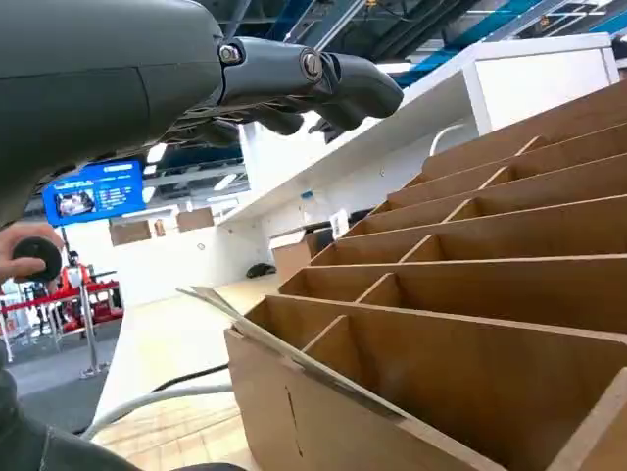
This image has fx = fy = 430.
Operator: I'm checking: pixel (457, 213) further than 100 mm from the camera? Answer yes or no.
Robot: Yes.
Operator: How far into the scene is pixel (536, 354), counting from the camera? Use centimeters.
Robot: Roughly 9.1 cm.
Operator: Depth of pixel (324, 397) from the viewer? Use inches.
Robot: Roughly 4.9 in.
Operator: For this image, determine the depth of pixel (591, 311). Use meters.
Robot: Roughly 0.102 m.
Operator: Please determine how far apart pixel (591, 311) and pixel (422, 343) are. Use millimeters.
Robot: Roughly 41 mm.
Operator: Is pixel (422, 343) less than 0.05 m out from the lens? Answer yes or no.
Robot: No.
